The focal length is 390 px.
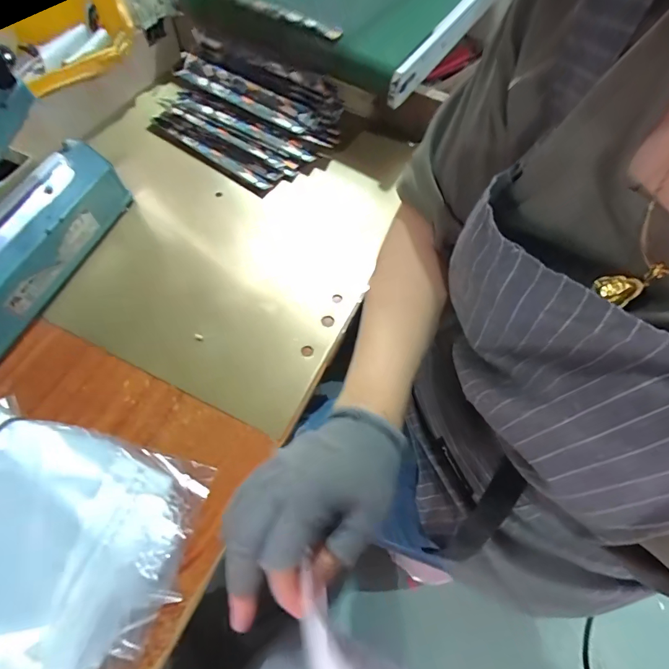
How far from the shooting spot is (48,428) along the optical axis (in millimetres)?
383

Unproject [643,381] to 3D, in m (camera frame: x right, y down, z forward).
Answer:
(0.137, 0.021, 0.174)

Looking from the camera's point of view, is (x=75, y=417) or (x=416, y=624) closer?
(x=75, y=417)

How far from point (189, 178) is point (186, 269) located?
0.139 m

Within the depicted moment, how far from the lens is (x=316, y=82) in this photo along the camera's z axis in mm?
570

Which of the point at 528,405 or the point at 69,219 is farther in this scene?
the point at 69,219

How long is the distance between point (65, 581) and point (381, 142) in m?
0.680

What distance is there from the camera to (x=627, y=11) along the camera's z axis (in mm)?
167

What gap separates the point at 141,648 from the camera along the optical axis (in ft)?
1.081

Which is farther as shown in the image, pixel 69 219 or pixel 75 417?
pixel 69 219

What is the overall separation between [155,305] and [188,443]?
0.311 meters

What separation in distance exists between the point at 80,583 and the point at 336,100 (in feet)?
2.213

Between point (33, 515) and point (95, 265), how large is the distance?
0.329 m

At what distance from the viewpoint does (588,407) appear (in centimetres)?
19.0

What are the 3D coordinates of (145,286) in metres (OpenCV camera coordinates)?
(-0.294, -0.075, 0.613)

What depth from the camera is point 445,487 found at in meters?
0.394

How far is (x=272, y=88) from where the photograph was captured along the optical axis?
61.7 cm

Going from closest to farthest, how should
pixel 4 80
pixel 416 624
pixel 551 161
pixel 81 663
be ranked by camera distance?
pixel 551 161 → pixel 81 663 → pixel 4 80 → pixel 416 624

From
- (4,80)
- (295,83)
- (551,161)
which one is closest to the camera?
(551,161)

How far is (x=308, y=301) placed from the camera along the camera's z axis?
77.1 centimetres

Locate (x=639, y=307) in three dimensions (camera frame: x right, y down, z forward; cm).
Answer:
(14.7, -1.3, 18.9)

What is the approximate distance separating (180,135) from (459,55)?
545 millimetres

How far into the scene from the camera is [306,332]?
0.796 m
